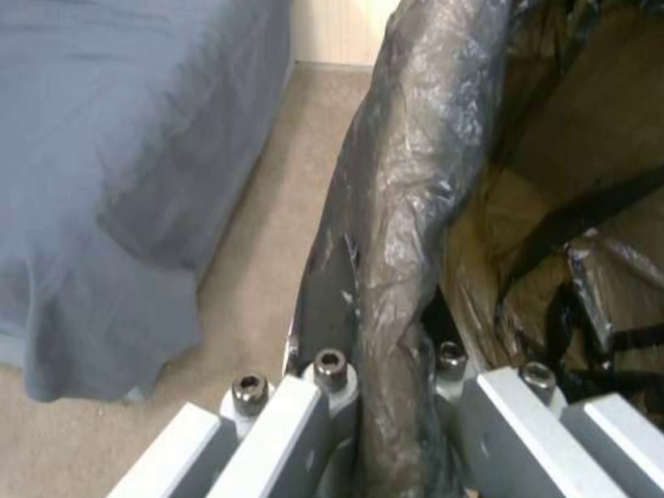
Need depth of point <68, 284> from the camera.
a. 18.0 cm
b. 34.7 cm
b. 34.7 cm
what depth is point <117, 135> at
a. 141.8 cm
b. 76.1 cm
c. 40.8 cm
c. 40.8 cm
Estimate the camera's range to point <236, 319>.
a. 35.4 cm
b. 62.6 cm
b. 62.6 cm
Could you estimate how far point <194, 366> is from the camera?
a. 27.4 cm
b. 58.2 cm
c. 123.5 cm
b. 58.2 cm
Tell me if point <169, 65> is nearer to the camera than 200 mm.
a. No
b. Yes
a. No
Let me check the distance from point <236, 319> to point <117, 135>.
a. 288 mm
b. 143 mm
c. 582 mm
a. 288 mm
